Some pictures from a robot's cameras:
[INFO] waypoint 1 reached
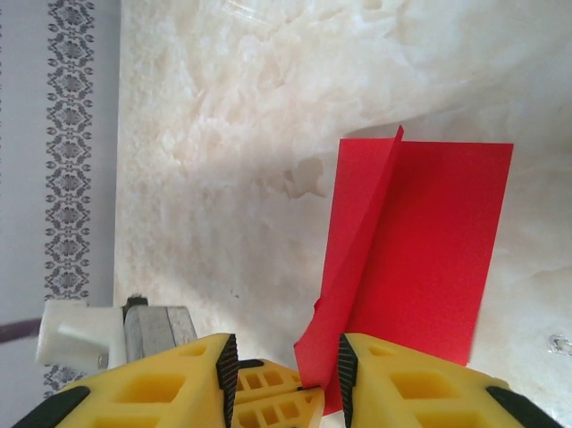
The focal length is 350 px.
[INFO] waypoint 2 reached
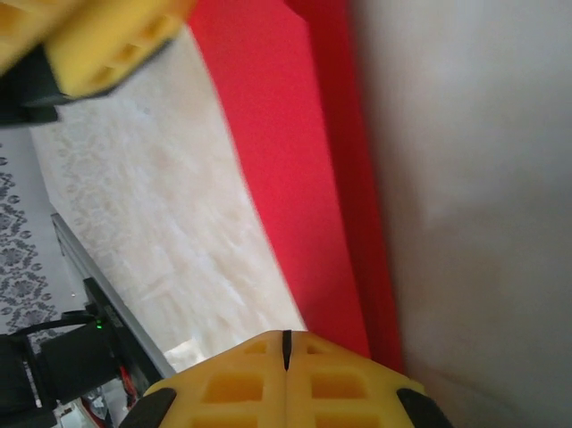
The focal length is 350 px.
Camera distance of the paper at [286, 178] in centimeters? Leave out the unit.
8.3
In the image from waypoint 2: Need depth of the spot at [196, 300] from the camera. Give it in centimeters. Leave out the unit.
17.5
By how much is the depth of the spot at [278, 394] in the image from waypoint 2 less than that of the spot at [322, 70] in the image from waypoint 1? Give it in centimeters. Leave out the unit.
16.5
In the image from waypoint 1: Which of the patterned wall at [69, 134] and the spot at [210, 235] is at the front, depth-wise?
spot at [210, 235]
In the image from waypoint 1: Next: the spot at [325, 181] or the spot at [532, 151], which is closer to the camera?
spot at [532, 151]
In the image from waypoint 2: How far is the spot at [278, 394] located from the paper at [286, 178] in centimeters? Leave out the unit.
4.6
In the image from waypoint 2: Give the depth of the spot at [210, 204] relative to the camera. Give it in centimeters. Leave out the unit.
13.5
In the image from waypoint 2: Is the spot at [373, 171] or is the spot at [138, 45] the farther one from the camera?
spot at [138, 45]
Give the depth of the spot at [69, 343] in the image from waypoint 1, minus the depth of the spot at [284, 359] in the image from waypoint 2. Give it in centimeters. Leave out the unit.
6.4
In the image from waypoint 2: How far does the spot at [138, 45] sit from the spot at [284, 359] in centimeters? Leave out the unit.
9.9
